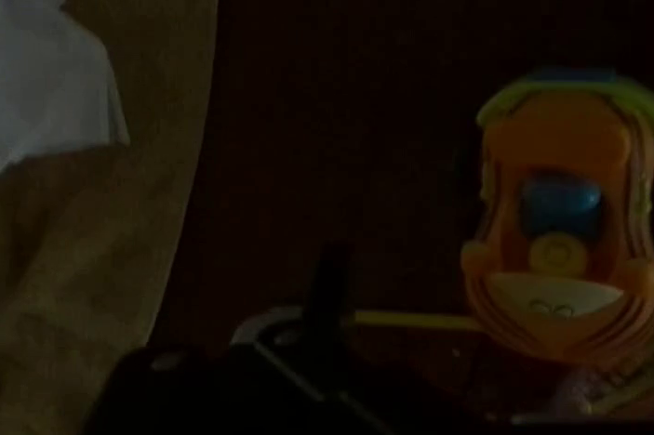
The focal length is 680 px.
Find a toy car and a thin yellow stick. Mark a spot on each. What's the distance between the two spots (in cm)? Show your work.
Toy car: pixel (566, 227), depth ≈ 23.8 cm
Thin yellow stick: pixel (412, 321), depth ≈ 33.1 cm
Gap in the image plane ≈ 7.5 cm
Depth gap = 33.1 − 23.8 = 9.3 cm
Distance = √(gap in the image plane² + depth gap²) = √(7.5² + 9.3²) = 11.9 cm
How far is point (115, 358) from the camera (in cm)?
39.7
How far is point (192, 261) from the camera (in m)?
0.374
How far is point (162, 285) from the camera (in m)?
0.376
